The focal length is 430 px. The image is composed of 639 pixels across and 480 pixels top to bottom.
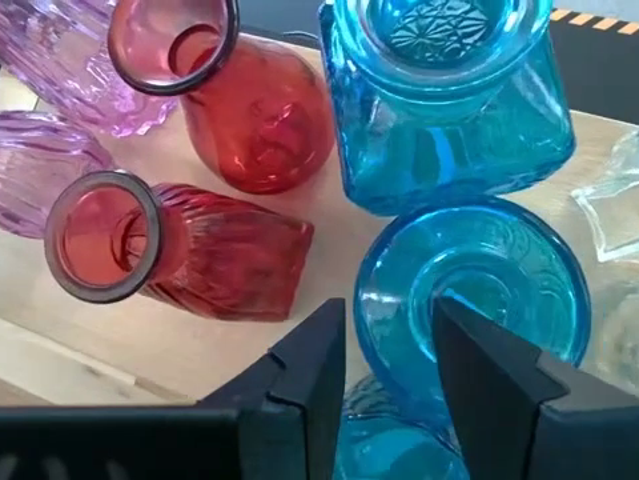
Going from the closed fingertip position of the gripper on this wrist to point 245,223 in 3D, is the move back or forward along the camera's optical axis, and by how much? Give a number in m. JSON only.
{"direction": "forward", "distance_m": 0.055}

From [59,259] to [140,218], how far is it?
28 mm

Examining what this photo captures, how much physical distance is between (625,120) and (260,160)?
1.247 m

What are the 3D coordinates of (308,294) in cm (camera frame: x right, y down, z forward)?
(-0.5, 2.7, 21.9)

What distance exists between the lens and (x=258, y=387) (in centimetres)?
6.2

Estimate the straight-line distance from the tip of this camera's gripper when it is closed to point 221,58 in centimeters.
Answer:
8.8

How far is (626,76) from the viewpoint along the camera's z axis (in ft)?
3.544

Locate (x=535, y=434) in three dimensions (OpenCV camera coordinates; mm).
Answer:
(32, 28, 60)

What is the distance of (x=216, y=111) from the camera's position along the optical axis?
15.9cm

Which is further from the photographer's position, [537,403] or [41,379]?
[41,379]

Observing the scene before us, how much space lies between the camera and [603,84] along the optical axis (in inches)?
42.97

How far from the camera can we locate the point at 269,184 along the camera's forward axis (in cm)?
20.0

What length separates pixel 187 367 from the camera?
0.231m

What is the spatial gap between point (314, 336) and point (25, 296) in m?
0.247

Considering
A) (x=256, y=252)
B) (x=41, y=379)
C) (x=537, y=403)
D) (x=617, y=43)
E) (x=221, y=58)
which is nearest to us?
(x=537, y=403)

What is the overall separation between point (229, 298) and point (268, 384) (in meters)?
0.106

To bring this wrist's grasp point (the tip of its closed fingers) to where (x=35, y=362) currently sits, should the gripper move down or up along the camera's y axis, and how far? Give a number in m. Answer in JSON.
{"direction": "down", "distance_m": 0.097}

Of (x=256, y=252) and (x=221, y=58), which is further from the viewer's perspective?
(x=256, y=252)

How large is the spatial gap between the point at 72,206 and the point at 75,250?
0.042 feet

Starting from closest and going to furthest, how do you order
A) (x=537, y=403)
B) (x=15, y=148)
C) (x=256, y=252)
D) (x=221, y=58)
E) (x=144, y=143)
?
1. (x=537, y=403)
2. (x=221, y=58)
3. (x=256, y=252)
4. (x=15, y=148)
5. (x=144, y=143)

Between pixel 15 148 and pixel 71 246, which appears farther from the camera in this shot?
pixel 15 148

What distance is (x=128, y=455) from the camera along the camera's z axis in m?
0.037

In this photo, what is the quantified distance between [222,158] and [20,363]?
0.380 m

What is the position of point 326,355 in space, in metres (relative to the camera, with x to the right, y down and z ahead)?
(0.001, 0.019, 0.072)

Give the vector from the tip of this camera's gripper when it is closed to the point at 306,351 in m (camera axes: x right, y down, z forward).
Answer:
(-0.022, 0.000, -0.034)

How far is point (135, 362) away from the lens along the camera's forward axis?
0.783ft

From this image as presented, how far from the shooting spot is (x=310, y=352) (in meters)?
0.073
